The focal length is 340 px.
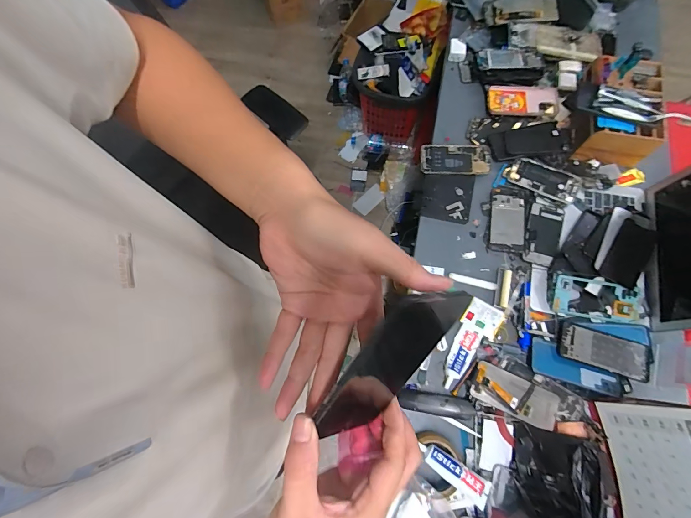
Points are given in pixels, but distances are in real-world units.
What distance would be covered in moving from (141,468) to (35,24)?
10.26 inches

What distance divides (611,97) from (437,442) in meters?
0.771

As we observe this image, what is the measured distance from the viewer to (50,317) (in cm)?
15.9

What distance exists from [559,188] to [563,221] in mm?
76

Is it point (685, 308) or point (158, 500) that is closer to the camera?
point (158, 500)

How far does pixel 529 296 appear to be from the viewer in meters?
0.710

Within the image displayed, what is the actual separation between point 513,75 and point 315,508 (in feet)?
3.195

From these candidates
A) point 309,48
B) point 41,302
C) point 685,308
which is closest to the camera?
point 41,302

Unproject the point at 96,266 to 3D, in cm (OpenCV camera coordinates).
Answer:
(-13.3, 0.4, 18.4)

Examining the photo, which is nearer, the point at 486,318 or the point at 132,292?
the point at 132,292

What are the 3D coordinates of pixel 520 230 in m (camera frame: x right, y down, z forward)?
(0.383, -0.064, 0.754)

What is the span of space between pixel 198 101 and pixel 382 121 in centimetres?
135.8

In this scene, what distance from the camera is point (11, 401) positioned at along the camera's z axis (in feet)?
0.478

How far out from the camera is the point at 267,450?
13.61 inches

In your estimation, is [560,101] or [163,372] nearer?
[163,372]

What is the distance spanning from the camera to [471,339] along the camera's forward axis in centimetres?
69.3

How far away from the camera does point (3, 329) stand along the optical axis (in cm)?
14.5

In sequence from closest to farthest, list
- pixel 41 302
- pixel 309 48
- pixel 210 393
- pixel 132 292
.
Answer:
pixel 41 302 < pixel 132 292 < pixel 210 393 < pixel 309 48

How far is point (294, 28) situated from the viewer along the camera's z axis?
1853 millimetres

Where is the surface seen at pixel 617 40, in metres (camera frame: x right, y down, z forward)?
(0.723, -0.580, 0.914)

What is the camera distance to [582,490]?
0.500 metres

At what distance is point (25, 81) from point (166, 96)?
11.0 cm

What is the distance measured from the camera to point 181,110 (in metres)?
0.282
